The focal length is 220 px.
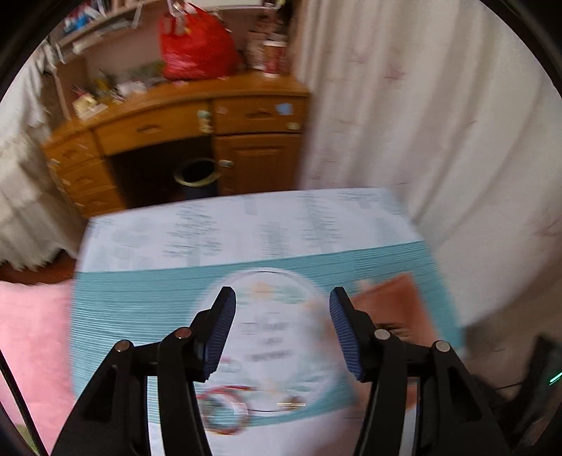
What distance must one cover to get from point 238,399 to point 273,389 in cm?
4.4

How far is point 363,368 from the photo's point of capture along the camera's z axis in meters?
0.064

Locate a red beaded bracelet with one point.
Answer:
(225,407)

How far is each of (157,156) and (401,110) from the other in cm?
98.4

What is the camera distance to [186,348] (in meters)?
0.069

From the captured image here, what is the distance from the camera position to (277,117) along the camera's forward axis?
0.694 metres

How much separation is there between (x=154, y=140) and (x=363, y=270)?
796 mm

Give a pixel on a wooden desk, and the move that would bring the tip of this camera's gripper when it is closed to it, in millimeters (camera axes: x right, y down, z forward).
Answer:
[183, 119], offset (-337, -447, 487)

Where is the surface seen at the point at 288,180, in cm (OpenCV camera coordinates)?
(4.0, -25.8, 94.5)

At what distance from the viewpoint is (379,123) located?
41.2 centimetres

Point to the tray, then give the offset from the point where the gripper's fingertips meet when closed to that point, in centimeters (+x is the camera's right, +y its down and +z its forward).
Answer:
(393, 306), offset (17.2, 6.9, 15.5)

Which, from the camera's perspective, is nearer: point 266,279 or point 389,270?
point 266,279

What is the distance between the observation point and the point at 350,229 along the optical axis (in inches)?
14.33

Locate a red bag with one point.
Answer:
(197, 45)

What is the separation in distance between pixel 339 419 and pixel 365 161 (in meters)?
0.550

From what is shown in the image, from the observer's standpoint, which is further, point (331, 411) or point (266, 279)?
point (266, 279)

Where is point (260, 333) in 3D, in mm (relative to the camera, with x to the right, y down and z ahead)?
(-25, 121, 255)

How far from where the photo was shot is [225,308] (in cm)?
9.9

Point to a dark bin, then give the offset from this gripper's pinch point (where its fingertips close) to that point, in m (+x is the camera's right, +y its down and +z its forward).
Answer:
(197, 175), offset (-0.447, -0.372, 0.945)

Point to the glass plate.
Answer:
[270,315]

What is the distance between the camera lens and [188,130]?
656mm

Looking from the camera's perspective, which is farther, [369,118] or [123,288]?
[369,118]

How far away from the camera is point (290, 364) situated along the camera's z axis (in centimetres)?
23.5
